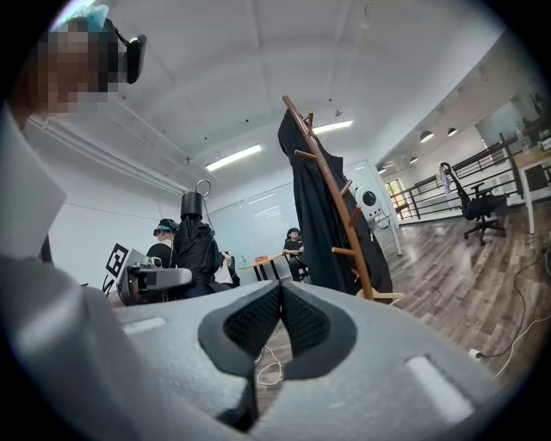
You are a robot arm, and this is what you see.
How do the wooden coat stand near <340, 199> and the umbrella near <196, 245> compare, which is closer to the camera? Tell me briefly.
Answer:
The closer one is the umbrella.
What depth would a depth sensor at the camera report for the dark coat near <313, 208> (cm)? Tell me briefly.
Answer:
About 53 centimetres.
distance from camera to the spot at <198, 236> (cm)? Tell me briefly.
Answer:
Somewhere near 20 centimetres.
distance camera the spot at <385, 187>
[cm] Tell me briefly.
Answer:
Looks like 332 centimetres.
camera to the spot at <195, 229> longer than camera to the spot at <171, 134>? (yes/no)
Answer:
No.
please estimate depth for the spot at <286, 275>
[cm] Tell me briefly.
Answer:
The camera is 317 centimetres from the spot at <286, 275>.
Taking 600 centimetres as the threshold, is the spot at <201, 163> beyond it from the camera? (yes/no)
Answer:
No.
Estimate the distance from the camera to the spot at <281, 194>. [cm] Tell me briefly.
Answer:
I'd estimate 359 centimetres.
